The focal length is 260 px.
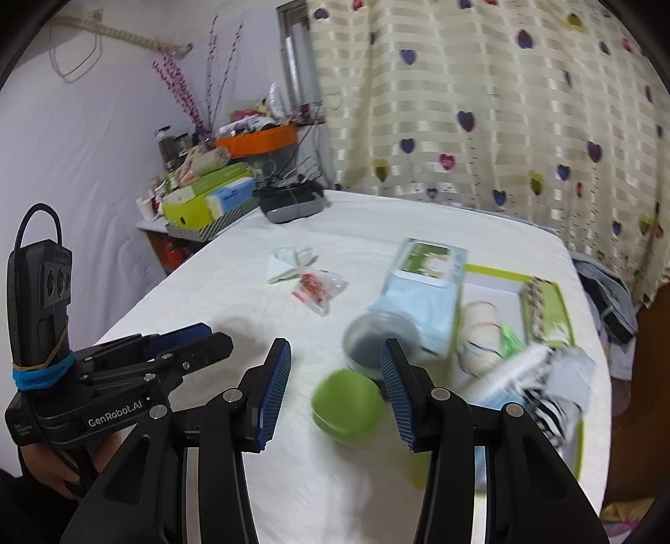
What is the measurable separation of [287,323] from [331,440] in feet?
0.54

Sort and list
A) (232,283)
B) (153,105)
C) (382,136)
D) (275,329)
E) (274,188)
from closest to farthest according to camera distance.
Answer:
1. (275,329)
2. (232,283)
3. (274,188)
4. (382,136)
5. (153,105)

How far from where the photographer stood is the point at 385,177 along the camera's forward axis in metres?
0.71

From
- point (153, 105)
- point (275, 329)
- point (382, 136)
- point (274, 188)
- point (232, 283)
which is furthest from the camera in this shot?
point (153, 105)

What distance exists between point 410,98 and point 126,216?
47.96 inches

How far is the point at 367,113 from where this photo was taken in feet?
2.02

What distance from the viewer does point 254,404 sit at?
0.241ft

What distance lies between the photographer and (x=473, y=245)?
40.9cm

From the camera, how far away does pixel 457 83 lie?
48.2cm

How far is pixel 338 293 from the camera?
1.184 ft

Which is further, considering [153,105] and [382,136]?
[153,105]

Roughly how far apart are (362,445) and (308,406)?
6.7 centimetres

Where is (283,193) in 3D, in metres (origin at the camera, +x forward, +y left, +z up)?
(0.554, 0.113, 0.196)

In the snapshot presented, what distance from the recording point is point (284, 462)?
0.616ft

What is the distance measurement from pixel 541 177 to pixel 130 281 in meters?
1.66

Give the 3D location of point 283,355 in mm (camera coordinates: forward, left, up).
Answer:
(105, 21, -32)

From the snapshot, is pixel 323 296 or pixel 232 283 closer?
pixel 323 296

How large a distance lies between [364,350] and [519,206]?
2.260 ft

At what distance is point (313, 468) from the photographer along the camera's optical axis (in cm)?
18.2

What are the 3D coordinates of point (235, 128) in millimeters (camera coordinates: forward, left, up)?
(755, 351, 543)

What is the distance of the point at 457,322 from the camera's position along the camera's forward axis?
24.8cm

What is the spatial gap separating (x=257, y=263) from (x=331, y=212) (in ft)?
0.73

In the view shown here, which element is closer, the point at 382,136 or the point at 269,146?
the point at 382,136
